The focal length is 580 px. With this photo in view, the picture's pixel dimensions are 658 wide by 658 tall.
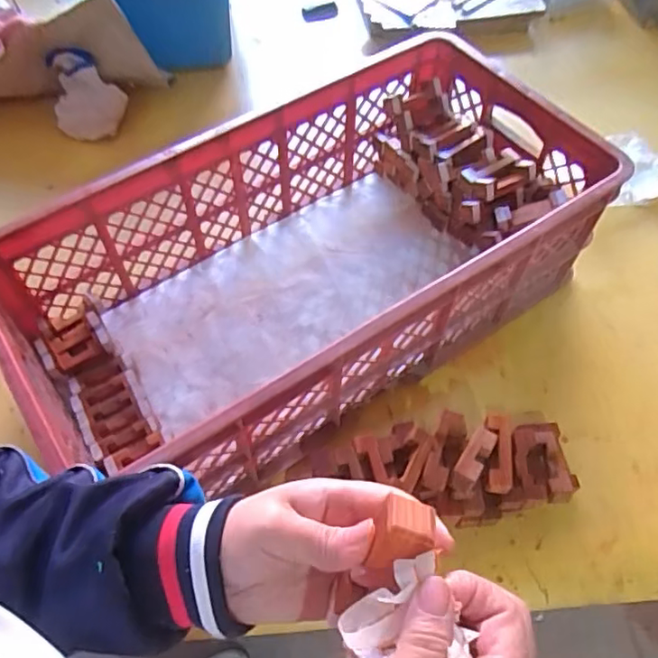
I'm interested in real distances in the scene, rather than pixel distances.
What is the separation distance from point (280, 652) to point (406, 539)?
1.118 m

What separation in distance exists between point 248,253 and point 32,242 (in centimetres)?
26.9

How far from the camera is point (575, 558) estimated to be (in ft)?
1.922

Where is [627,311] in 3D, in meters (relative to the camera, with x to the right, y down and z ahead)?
(0.370, -0.016, 0.749)

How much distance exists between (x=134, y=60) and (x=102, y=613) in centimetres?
83.6

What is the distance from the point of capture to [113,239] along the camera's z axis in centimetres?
66.4

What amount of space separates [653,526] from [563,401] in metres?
0.157

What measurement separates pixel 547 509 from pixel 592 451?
0.291ft

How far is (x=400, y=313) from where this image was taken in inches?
20.98

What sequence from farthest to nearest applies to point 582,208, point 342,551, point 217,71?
point 217,71 > point 582,208 > point 342,551

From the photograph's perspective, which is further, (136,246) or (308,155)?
(308,155)

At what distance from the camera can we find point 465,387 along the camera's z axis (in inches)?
27.17

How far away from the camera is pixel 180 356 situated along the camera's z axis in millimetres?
688

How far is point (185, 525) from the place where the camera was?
0.915 feet

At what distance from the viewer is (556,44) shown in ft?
3.517

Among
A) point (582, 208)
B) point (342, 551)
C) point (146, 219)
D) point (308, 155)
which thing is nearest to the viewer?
point (342, 551)

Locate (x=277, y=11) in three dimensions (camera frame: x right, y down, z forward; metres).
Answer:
(-0.095, -0.554, 1.069)

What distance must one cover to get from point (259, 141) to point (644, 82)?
689 millimetres

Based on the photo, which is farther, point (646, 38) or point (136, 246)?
point (646, 38)

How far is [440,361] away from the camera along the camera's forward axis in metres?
0.709

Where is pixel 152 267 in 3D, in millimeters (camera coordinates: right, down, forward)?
(-226, -74, 733)

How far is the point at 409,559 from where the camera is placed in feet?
0.798

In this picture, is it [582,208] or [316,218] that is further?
[316,218]
